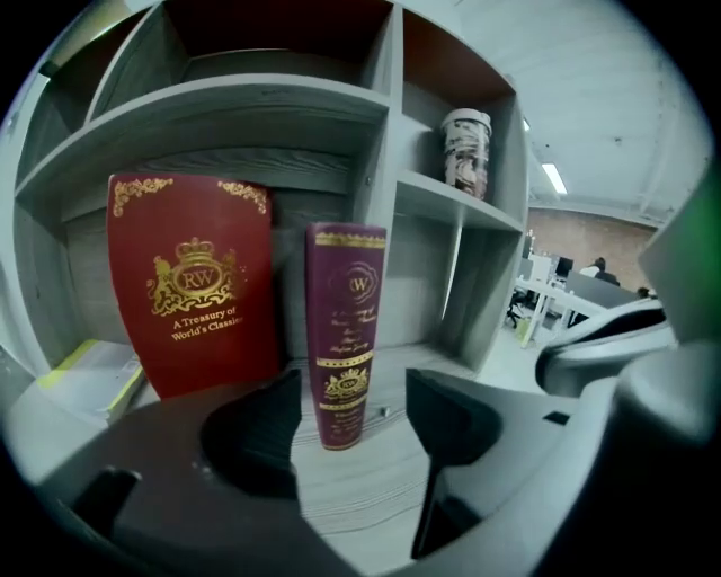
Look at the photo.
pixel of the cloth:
no cloth visible
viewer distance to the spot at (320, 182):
20cm
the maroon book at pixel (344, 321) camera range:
10cm
